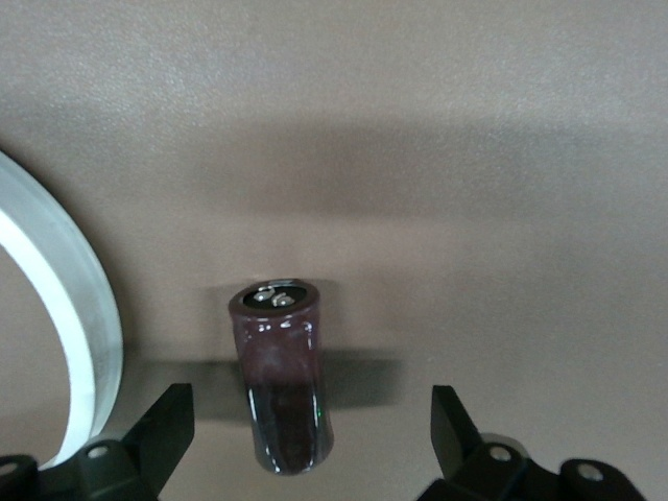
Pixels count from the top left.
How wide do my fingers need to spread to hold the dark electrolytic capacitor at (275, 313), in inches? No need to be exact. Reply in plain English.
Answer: The dark electrolytic capacitor at (275, 313) has a width of 1 in.
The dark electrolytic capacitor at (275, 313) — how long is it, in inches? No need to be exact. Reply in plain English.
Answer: The physical length of the dark electrolytic capacitor at (275, 313) comes to roughly 3 in.
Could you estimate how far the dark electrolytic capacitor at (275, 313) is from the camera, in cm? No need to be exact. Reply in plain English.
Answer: The dark electrolytic capacitor at (275, 313) appears at a camera distance of 12 cm.
